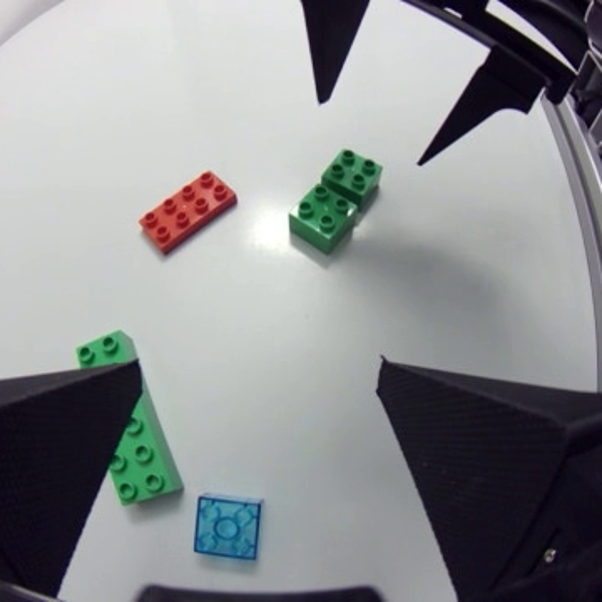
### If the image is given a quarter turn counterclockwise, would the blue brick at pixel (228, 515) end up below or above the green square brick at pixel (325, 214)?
below

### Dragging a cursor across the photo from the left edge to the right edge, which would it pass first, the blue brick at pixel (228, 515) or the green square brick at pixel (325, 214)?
the blue brick

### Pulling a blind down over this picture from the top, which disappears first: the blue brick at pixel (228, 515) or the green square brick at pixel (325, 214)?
the green square brick

